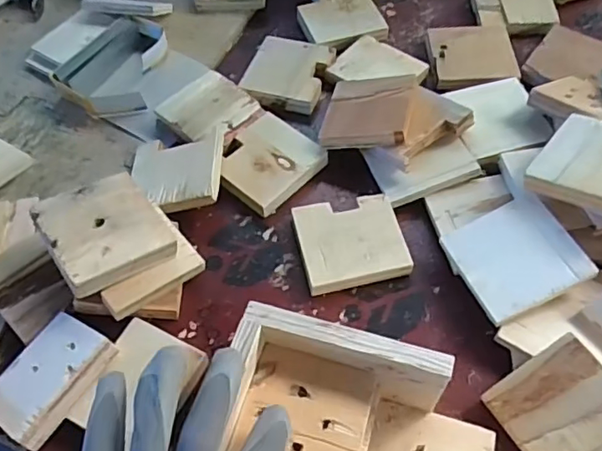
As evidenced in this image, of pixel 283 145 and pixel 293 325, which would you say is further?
pixel 283 145

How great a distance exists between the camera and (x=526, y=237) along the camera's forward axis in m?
0.47

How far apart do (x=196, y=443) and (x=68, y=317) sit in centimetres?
21.2

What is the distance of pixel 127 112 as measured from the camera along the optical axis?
1.999 feet

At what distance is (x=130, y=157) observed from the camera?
58.6 cm

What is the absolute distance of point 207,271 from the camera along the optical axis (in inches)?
20.06

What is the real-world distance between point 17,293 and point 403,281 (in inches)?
12.99

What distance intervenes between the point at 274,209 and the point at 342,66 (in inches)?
7.63

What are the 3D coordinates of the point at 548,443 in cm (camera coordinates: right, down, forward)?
(17.4, 15.4, 40.1)

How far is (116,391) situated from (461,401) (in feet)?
0.86

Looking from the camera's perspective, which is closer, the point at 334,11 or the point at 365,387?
the point at 365,387

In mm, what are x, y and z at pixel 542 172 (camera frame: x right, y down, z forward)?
(204, -45, 481)

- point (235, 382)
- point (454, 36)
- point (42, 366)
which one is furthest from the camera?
point (454, 36)

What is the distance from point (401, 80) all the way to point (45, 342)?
1.334ft

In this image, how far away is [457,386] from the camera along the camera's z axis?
1.472 feet

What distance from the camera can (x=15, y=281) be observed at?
0.49 metres

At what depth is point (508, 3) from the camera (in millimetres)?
670

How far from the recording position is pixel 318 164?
560mm

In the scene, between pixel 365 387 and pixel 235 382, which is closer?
pixel 235 382

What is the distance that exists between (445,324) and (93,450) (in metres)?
0.29

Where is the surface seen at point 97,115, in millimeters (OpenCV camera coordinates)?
(-220, -119, 614)

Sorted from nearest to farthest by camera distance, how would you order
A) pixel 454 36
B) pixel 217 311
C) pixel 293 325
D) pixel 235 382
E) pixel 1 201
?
pixel 235 382 < pixel 293 325 < pixel 217 311 < pixel 1 201 < pixel 454 36

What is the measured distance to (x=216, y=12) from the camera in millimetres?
707
